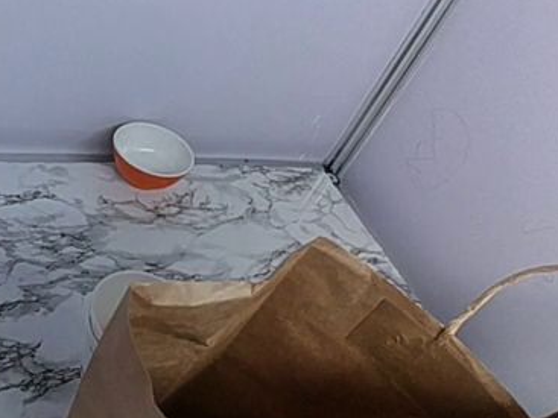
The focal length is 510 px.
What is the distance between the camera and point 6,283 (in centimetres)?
49.1

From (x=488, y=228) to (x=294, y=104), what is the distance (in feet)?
1.276

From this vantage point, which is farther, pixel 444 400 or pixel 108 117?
pixel 108 117

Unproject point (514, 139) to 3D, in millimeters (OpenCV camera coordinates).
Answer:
(379, -113, 764)

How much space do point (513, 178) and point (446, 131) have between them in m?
0.151

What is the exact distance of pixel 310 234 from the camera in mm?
815

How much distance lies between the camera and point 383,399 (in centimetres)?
27.7

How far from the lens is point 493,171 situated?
0.794 metres

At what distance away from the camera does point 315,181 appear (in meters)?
0.941

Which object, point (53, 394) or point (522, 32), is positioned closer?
point (53, 394)

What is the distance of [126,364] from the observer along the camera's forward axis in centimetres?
19.0

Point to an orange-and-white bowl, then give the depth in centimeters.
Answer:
(154, 152), 73.1 centimeters

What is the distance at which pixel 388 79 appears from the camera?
3.032 ft

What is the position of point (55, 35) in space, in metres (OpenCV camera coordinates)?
(-0.270, -0.215, 0.563)

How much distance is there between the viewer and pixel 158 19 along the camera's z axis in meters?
0.622

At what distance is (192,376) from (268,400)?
51 millimetres

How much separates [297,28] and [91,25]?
1.023 ft

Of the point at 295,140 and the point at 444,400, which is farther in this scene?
the point at 295,140
